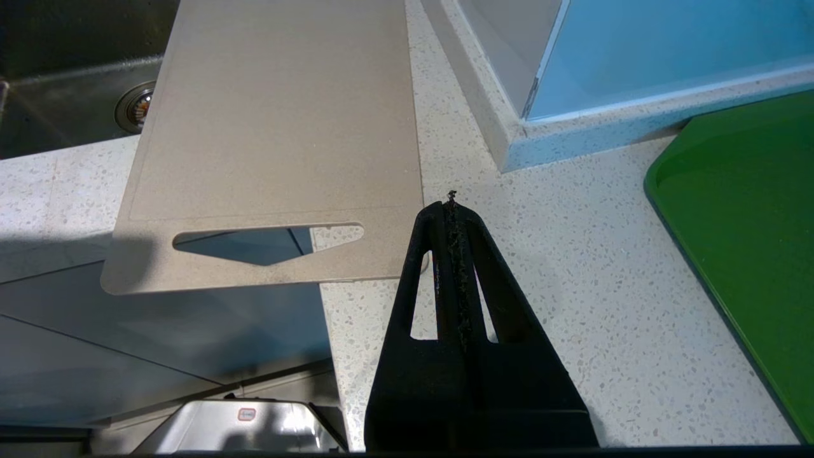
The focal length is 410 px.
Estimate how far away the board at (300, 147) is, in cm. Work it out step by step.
Actual size ≈ 25.2 cm
Endpoints: (137, 147), (418, 147)
Apparent size = 418 − 137 = 281 px
Depth = focal length × actual size / apparent size = 410 × 25.2 / 281 = 36.8 cm
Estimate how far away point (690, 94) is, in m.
0.351
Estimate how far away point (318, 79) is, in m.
0.401
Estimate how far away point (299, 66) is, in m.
0.409
